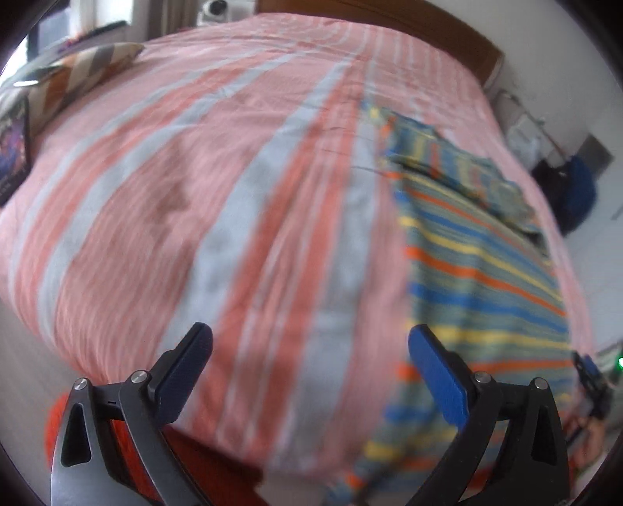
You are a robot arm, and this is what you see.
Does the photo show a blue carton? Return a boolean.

False

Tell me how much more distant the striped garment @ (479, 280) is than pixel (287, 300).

4.8 cm

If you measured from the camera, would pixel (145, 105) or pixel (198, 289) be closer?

Pixel (198, 289)

